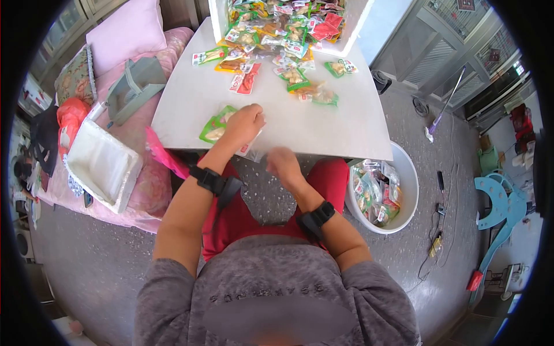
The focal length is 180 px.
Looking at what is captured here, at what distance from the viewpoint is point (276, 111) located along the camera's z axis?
1.567 ft

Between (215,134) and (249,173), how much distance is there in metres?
0.50

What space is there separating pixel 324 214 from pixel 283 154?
0.16m

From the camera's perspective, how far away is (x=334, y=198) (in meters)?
0.49

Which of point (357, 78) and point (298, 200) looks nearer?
point (298, 200)

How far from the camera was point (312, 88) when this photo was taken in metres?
0.50

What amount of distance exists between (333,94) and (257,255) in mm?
497

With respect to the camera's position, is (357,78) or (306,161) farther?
(306,161)

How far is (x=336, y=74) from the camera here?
0.55 m

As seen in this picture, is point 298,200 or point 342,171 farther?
point 342,171

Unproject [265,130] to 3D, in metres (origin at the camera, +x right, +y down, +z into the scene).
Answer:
(-0.035, -0.117, 0.467)

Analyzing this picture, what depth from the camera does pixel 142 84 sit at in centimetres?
49.9

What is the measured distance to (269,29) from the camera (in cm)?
49.6

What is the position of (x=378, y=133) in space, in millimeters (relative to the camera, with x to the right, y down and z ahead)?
(335, -134, 509)

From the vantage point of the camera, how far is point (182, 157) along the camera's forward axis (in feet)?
2.00

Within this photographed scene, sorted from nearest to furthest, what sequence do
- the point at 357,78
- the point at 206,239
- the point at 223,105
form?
the point at 206,239 → the point at 223,105 → the point at 357,78

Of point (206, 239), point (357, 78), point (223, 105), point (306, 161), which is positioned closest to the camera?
point (206, 239)

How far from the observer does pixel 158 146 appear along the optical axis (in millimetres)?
417

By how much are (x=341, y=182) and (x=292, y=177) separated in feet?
0.68

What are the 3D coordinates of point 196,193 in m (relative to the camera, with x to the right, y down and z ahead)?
(-0.142, 0.035, 0.285)

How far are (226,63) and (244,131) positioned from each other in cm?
35.6

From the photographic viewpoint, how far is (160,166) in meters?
0.56

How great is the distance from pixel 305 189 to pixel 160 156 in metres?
0.42
